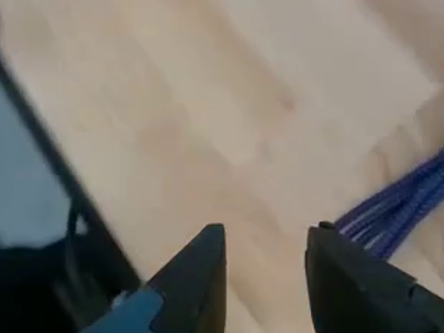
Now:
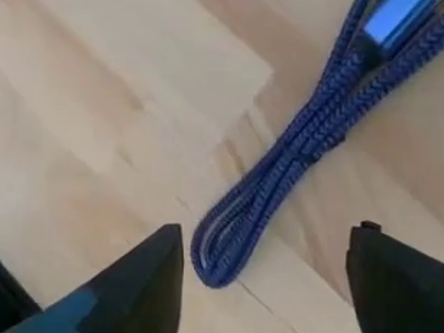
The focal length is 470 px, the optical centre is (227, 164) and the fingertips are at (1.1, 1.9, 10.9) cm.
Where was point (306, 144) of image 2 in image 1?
out of view
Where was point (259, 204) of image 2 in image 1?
[406, 212]
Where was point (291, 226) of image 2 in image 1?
[432, 238]
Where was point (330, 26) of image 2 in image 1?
out of view
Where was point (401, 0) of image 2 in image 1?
out of view
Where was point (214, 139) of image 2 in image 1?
[364, 146]
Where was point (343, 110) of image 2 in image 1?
out of view
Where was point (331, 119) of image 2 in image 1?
out of view
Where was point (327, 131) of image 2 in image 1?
out of view
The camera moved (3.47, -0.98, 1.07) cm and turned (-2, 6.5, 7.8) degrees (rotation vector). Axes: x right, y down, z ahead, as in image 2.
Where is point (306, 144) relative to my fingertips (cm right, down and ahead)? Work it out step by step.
Same point in image 1: out of view, so can't triangulate
Depth: about 15.0 cm
Right of the camera = (x - centre x) * depth / focal length = (306 - 227) * 15.0 / 470 = 2.5 cm
Down from the camera = (y - centre y) * depth / focal length = (144 - 164) * 15.0 / 470 = -0.6 cm
From the fingertips = (right, down, depth) - fingertips = (2.5, -0.6, 15.0) - (1.1, 1.9, 10.9) = (1.4, -2.5, 4.1) cm
Between the fingers? no
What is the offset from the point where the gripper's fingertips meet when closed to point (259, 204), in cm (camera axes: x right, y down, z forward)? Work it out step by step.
Same point in image 1: (406, 212)
Lens distortion: small
With the camera's turn undone = (406, 212) rotated by (2, -6.5, -7.8) degrees = (351, 174)
Parallax in x = 351 - 259 = 92 px
Pixels from centre = 351 - 227 = 124 px
Depth = (focal length * move right - pixels from centre * move ahead) / parallax = (470 * 3.47 - 124 * 1.07) / 92 = (1630.9 - 132.68) / 92 = 1498.22 / 92 = 16.3 cm
Right of the camera = (x - centre x) * depth / focal length = (259 - 227) * 16.3 / 470 = 1.1 cm
Down from the camera = (y - centre y) * depth / focal length = (204 - 164) * 16.3 / 470 = 1.4 cm
From the fingertips = (right, down, depth) - fingertips = (1.1, 1.4, 16.3) - (1.1, 1.9, 10.9) = (0.0, -0.5, 5.4) cm
Between the fingers? no
